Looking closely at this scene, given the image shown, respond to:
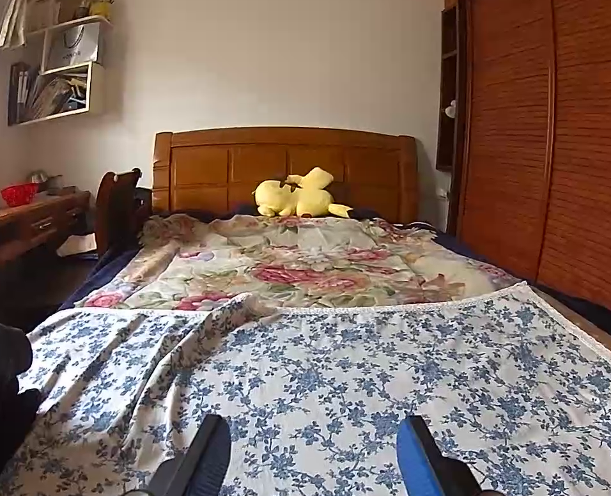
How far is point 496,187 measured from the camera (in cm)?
155.9

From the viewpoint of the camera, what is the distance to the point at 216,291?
3.577 ft

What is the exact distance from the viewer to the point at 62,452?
417 millimetres

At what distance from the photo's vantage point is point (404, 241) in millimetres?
1766

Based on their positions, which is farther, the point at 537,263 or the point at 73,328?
the point at 537,263

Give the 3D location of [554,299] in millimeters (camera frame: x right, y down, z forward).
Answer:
(687, 113, 925)

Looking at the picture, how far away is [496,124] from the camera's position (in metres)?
1.549

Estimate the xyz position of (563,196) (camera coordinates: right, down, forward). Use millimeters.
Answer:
(859, -214, 1120)

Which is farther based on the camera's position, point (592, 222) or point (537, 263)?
point (537, 263)

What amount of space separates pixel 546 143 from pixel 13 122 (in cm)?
255.1

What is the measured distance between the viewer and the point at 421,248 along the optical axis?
1627mm

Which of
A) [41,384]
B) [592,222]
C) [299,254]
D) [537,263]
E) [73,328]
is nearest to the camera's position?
[41,384]

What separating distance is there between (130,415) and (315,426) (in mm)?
286

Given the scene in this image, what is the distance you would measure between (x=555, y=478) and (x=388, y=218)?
187.9 centimetres

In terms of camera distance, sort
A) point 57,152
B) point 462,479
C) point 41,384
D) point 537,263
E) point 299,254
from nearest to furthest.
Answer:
point 462,479 < point 41,384 < point 537,263 < point 299,254 < point 57,152

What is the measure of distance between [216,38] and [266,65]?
13.33 inches

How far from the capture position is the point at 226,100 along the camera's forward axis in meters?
2.096

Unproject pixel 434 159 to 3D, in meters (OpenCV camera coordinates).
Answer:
(0.783, -0.568, 2.302)

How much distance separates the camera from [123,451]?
1.440ft

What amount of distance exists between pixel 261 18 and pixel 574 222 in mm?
1917

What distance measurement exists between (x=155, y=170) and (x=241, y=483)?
1939mm

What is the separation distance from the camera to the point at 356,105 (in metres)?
2.187

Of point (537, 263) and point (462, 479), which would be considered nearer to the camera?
point (462, 479)
